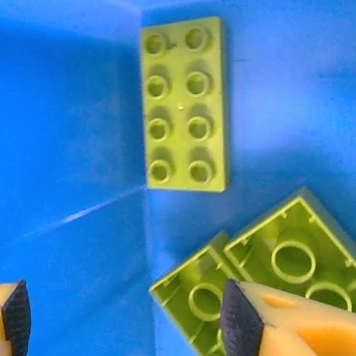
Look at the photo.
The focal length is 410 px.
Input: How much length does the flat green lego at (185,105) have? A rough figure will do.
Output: The longest visible dimension of the flat green lego at (185,105) is 6 cm.
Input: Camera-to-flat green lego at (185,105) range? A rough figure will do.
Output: Relative to the camera, the flat green lego at (185,105) sits at a depth of 15 cm.
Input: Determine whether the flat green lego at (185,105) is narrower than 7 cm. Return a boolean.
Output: true
